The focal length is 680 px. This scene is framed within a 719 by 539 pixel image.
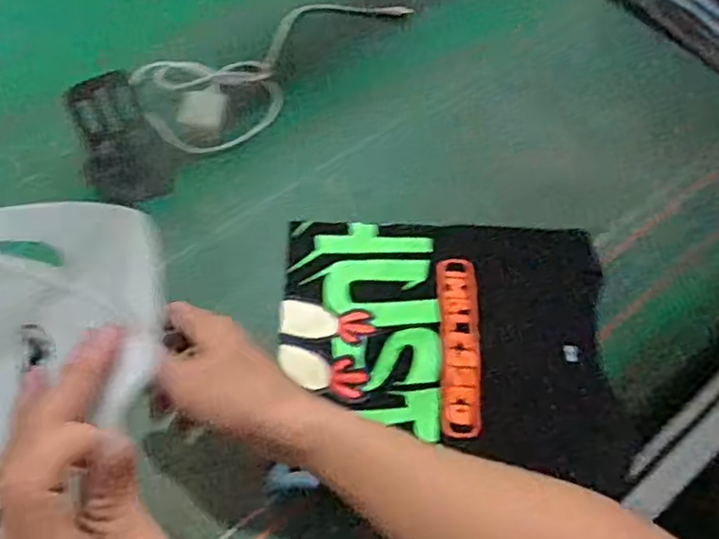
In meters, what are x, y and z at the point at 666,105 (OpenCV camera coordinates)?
(0.340, -0.185, 0.743)

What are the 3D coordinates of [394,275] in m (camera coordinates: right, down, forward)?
(0.030, 0.002, 0.611)

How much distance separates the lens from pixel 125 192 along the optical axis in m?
0.609

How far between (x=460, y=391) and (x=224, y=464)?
0.193 meters

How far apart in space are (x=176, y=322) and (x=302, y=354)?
133 mm

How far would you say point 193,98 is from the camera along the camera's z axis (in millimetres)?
644

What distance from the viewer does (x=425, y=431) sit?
55.7cm

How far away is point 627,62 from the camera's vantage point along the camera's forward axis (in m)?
0.755

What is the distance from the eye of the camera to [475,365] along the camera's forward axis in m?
0.572

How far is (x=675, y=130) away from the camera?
2.438 ft

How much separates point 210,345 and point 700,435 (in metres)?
0.410

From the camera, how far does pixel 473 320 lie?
23.00 inches

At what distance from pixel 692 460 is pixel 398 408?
0.246 meters

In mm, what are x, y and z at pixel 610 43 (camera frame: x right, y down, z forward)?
(289, -263, 760)

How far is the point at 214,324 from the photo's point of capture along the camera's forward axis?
469mm

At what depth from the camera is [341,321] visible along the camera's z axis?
1.923ft

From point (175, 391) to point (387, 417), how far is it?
0.613 feet
